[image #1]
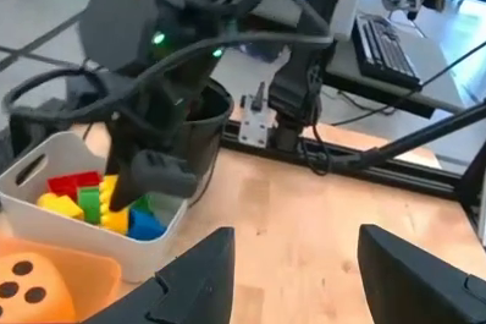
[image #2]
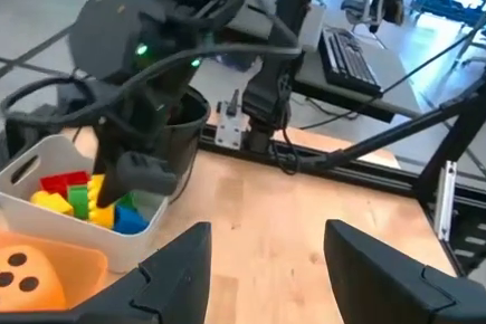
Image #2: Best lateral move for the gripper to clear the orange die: right.
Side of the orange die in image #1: left.
